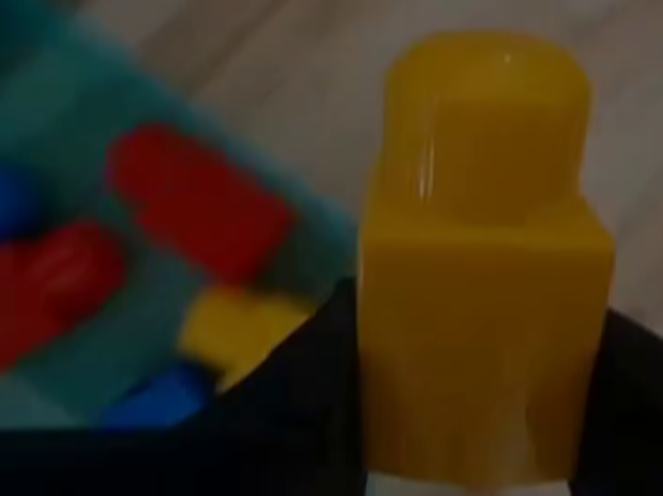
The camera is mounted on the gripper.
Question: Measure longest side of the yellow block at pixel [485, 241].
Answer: 2.5 inches

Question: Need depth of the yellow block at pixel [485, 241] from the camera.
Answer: 3.0 inches

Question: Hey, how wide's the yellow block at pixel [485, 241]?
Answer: 1.3 inches

